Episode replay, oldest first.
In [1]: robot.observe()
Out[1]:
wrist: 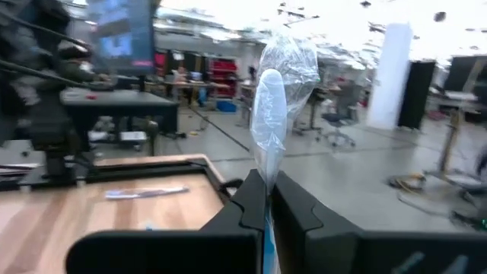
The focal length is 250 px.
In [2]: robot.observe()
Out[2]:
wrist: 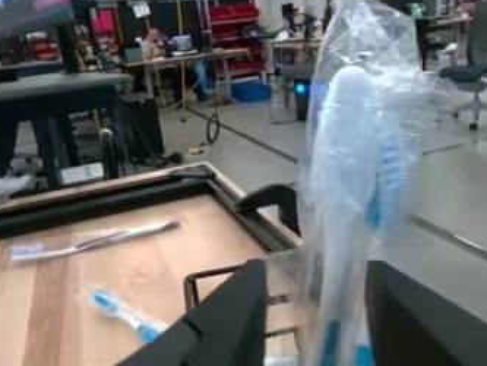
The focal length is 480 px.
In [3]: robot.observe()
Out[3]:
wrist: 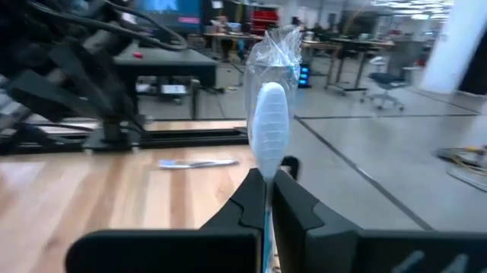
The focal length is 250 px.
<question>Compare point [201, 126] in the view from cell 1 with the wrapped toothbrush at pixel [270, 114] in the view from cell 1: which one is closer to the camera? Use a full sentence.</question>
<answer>Point [201, 126] in the view from cell 1 and the wrapped toothbrush at pixel [270, 114] in the view from cell 1 differ in depth, and the closer of them is the wrapped toothbrush at pixel [270, 114] in the view from cell 1.</answer>
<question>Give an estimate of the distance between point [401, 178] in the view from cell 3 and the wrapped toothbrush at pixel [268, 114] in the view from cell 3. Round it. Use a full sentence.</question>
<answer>Taking depth into account, point [401, 178] in the view from cell 3 and the wrapped toothbrush at pixel [268, 114] in the view from cell 3 are 2.6 meters apart.</answer>
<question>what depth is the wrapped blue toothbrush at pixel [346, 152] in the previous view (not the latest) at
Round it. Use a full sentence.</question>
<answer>The camera is separated from the wrapped blue toothbrush at pixel [346, 152] in the previous view (not the latest) by 0.1 meters.</answer>
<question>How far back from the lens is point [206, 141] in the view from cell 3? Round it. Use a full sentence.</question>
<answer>From the lens, point [206, 141] in the view from cell 3 is about 0.7 meters away.</answer>
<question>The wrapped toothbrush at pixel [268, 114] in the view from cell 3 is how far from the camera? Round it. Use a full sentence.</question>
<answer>The z-distance from the camera to the wrapped toothbrush at pixel [268, 114] in the view from cell 3 is 0.1 meters.</answer>
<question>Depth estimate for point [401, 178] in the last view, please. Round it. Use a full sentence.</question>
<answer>The camera sees point [401, 178] in the last view at a depth of 2.2 meters.</answer>
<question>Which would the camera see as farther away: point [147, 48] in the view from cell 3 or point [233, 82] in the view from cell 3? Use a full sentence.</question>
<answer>Of the two, point [147, 48] in the view from cell 3 and point [233, 82] in the view from cell 3, the farther is point [233, 82] in the view from cell 3.</answer>
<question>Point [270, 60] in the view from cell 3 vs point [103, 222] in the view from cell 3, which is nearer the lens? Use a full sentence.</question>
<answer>In the comparison between point [270, 60] in the view from cell 3 and point [103, 222] in the view from cell 3, the closer to the camera is point [270, 60] in the view from cell 3.</answer>
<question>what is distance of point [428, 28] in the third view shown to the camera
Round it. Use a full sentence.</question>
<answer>The distance from the camera to point [428, 28] in the third view shown comes out to 5.1 meters.</answer>
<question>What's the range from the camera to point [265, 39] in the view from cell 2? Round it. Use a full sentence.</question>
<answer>Point [265, 39] in the view from cell 2 has a depth from the camera of 5.9 meters.</answer>
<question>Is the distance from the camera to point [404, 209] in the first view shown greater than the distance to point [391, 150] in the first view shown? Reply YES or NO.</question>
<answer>NO</answer>
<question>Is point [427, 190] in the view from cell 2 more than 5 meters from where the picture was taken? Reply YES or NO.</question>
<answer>NO</answer>
